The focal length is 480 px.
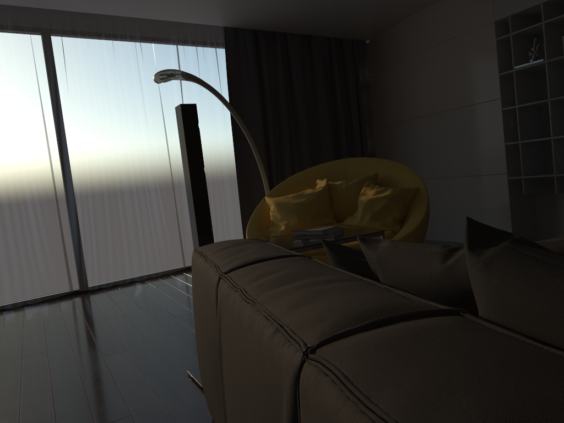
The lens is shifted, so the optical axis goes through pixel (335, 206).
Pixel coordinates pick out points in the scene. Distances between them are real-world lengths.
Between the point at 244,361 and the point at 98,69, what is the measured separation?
4613mm

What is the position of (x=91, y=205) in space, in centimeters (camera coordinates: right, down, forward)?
(-236, -1, 468)

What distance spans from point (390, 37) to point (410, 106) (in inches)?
35.3

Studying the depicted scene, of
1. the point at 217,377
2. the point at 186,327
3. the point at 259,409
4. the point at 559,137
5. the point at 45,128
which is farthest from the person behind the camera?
the point at 45,128

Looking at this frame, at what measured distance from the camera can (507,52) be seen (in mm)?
4532

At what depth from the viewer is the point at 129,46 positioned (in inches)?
192

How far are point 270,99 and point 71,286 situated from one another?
2760 mm

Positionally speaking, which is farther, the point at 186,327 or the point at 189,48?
the point at 189,48

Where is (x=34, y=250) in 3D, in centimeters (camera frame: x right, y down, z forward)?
(-273, 40, 440)

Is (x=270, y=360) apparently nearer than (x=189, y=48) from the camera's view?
Yes

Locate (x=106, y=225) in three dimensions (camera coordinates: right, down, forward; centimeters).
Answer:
(-223, 18, 472)

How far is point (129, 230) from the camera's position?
4.90 metres

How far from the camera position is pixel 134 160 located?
195 inches

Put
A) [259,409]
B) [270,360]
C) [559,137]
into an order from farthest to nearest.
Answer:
1. [559,137]
2. [259,409]
3. [270,360]

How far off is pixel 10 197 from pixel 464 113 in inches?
170

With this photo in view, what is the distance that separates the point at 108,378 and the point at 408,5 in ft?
14.1

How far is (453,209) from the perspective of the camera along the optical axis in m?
5.17

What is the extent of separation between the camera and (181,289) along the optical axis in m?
4.33

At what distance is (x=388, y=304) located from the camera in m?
0.77

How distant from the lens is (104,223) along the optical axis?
471 centimetres

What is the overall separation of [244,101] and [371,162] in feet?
5.97

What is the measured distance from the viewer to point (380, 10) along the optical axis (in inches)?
198

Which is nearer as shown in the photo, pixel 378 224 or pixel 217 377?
pixel 217 377
